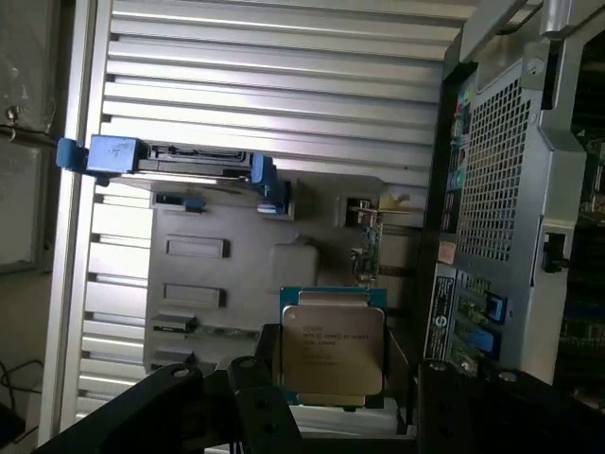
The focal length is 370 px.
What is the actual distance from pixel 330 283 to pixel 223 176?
17.7 cm

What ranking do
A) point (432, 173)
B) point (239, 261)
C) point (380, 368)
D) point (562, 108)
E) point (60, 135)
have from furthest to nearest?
point (60, 135) > point (239, 261) > point (432, 173) > point (562, 108) > point (380, 368)

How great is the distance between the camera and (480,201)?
255 millimetres

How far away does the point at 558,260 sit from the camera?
0.181 m

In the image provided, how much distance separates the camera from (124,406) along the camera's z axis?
8.0cm

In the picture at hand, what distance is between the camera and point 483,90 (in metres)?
0.271

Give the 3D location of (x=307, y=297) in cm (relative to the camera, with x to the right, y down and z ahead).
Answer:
(0.2, 2.6, 14.9)

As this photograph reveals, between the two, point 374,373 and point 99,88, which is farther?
point 99,88

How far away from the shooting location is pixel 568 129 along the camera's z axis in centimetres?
19.3

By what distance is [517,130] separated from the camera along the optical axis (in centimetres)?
21.4

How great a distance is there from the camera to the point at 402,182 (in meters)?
0.352

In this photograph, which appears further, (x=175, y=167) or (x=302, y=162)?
(x=302, y=162)

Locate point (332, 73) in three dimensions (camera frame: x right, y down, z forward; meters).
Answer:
(0.029, -0.150, 0.352)

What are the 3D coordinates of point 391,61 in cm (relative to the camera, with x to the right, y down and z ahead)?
(8.5, -16.0, 34.8)

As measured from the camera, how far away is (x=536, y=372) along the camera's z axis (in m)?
0.183

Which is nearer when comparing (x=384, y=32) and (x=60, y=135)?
(x=384, y=32)

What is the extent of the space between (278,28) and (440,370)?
1.146 feet

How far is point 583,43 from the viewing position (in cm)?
19.3

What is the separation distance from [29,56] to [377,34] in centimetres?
116.7

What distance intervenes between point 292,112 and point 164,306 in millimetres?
225

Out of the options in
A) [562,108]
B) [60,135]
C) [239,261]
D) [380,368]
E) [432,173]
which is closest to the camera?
[380,368]

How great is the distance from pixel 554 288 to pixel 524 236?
2.9cm

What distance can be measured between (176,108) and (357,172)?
18.8cm
